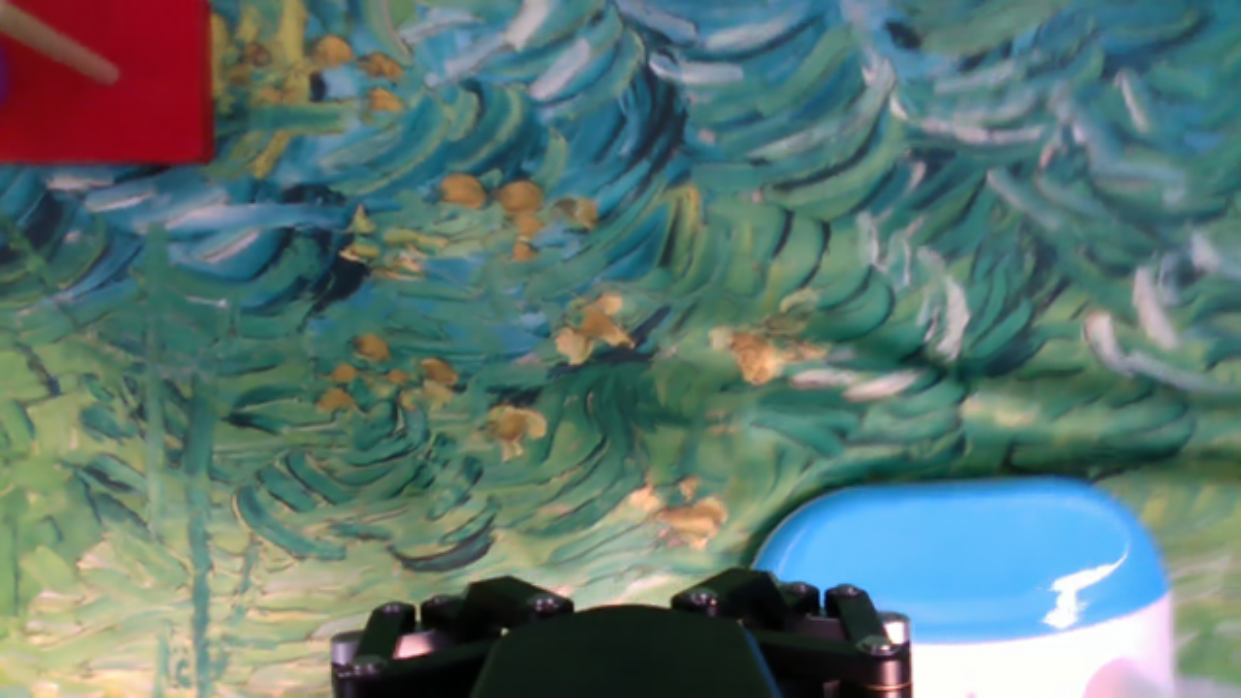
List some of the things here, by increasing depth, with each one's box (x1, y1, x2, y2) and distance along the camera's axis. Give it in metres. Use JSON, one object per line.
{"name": "red box", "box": [0, 0, 213, 165], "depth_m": 0.305}
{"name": "blue and white container", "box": [754, 479, 1175, 698], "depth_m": 0.315}

